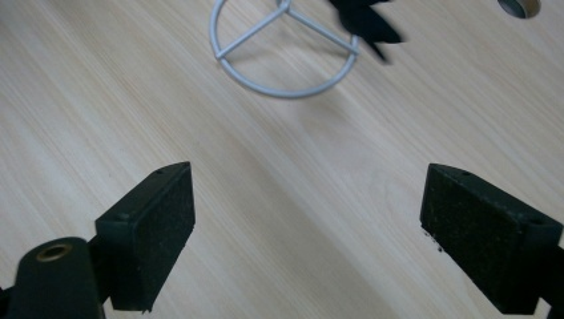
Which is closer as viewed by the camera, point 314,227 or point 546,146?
point 314,227

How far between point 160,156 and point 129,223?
17.7 cm

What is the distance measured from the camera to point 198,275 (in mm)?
207

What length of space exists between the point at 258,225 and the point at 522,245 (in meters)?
0.175

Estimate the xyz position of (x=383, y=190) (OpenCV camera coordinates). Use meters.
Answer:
(0.084, 0.026, 0.237)

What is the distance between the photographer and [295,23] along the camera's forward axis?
0.891ft

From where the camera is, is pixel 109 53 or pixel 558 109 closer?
pixel 109 53

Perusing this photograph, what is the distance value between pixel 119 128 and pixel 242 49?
0.406ft

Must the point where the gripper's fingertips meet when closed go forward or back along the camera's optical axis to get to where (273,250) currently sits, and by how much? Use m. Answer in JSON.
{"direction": "forward", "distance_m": 0.104}

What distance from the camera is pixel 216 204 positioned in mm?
221

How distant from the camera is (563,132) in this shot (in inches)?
10.53

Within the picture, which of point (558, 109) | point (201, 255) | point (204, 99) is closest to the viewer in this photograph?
point (201, 255)

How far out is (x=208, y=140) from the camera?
0.234 m

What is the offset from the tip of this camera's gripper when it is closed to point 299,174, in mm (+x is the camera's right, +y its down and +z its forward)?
(6, 6, 121)

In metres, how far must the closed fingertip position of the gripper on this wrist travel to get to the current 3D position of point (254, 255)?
0.124

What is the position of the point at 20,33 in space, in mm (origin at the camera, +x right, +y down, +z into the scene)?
(-221, -106, 244)

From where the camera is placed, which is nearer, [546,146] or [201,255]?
[201,255]

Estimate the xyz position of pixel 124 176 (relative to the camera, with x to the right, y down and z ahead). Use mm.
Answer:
(-120, 13, 221)

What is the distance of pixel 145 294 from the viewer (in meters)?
0.067

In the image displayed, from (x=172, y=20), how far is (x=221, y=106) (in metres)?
0.097

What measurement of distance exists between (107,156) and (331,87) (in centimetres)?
19.3

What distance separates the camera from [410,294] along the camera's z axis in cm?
21.8

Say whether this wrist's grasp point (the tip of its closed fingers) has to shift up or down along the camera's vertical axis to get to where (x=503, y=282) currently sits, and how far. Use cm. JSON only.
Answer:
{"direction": "down", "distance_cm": 2.2}

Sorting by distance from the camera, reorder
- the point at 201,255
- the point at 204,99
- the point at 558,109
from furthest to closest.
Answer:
1. the point at 558,109
2. the point at 204,99
3. the point at 201,255

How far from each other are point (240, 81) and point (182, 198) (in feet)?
0.584

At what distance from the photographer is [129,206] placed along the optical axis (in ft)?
0.223

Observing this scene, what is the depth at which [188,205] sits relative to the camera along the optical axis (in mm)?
91
